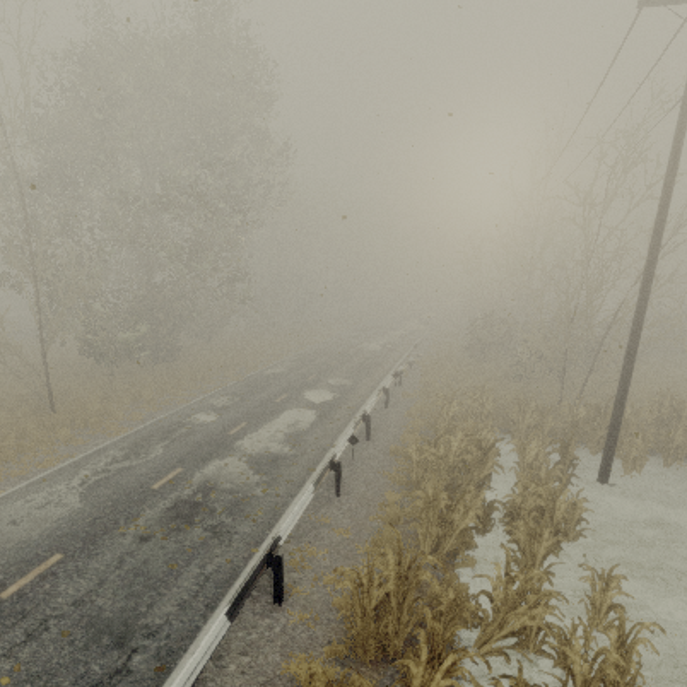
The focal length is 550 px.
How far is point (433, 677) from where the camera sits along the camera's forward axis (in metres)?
6.21

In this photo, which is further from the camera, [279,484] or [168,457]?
[168,457]

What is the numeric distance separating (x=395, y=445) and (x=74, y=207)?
18.6 metres

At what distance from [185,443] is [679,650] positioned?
13.2 m

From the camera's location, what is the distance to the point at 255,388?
25.7m

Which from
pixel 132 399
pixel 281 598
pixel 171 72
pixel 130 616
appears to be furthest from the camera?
pixel 171 72

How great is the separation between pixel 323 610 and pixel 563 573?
567 cm

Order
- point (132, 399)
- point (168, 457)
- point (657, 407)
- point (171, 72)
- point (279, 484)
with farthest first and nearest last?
point (171, 72) > point (132, 399) > point (657, 407) > point (168, 457) > point (279, 484)

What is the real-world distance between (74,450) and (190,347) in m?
23.5

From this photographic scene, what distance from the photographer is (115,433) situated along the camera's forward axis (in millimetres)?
18165

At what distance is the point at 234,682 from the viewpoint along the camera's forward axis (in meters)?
7.17

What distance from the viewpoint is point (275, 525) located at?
1179 cm

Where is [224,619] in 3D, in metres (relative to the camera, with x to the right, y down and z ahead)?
(-1.69, 3.94, 7.26)

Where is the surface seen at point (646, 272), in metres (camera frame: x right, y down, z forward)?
(7.74, -1.71, 15.80)

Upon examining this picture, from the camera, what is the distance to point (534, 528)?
11.1 m

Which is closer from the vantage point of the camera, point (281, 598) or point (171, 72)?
point (281, 598)

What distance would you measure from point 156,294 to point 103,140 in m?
8.43

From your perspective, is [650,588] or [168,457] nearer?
[650,588]

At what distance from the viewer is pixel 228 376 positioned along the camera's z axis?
1159 inches

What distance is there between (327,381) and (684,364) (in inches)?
928

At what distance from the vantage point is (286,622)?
8.63 metres

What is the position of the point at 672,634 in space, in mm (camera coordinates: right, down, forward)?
(5718, 5186, 10025)
